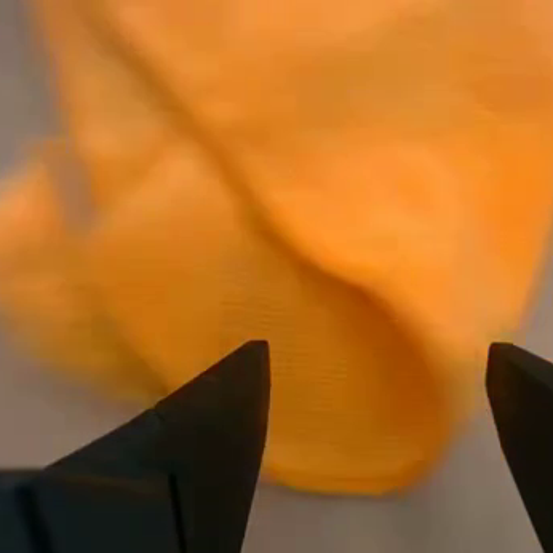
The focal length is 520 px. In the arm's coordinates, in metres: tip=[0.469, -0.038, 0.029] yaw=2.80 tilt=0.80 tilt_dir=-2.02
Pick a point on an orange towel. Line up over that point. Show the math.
Orange towel: at (294, 192)
Spot straight below the gripper: (350, 406)
Error right in the image ≈ -0.017 m
Error up in the image ≈ 0.059 m
Image right, in the arm's axes = (cos(yaw), sin(yaw)) = (cos(2.80), sin(2.80)) = (-0.942, 0.335)
Image up, in the arm's axes = (-sin(yaw), cos(yaw)) = (-0.335, -0.942)
Move = error right × image right + error up × image up = -0.017 × (-0.942, 0.335) + 0.059 × (-0.335, -0.942) = (-0.004, -0.061) m
Goal = tip + move = (0.469, -0.038) + (-0.004, -0.061) = (0.465, -0.099) m
Distance to move = √((-0.004)² + (-0.061)²) = 0.061 m
Lined up before the move (within 0.02 m)? 0.061 ≥ 0.02, so no
